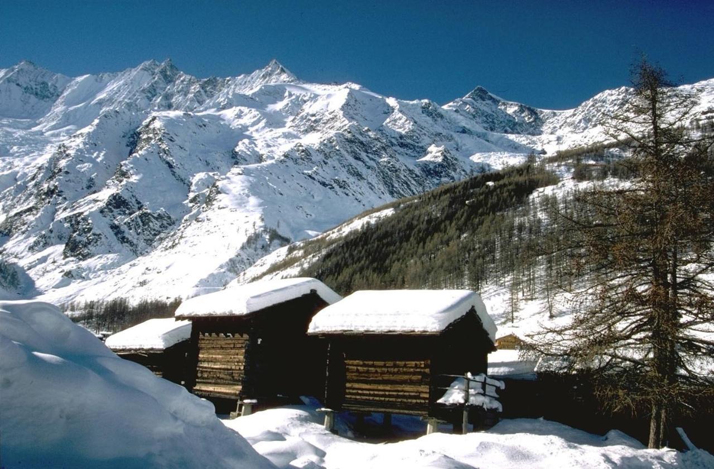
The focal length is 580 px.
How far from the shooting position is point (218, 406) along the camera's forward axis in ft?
76.6

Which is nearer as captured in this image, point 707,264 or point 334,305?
point 707,264

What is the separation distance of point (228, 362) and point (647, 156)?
1574cm

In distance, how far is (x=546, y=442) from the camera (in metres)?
12.9

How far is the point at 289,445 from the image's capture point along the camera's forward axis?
12.7 meters

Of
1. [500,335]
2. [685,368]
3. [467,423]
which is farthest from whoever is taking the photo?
[500,335]

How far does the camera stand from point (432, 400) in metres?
16.8

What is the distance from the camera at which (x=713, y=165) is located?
43.3 ft

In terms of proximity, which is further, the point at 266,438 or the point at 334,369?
the point at 334,369

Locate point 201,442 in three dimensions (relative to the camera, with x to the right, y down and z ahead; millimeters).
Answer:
(-2083, 2789, 7789)

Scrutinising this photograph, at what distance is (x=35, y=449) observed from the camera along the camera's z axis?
6.24m

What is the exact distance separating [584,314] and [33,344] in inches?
433

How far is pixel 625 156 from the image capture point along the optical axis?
48.9ft

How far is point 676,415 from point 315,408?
11.9 meters

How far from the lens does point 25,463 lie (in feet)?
19.8

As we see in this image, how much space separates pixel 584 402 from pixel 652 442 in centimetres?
473

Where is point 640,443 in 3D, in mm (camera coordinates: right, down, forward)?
(7788, 5755, 15984)

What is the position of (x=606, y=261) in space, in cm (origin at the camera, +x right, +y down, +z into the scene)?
(561, 60, 1309)

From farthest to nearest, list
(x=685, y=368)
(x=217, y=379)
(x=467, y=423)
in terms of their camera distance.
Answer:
(x=217, y=379)
(x=467, y=423)
(x=685, y=368)

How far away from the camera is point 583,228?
13508mm

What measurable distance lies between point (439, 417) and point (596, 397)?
14.5ft

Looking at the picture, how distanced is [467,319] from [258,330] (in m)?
7.58

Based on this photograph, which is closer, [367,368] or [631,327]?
[631,327]
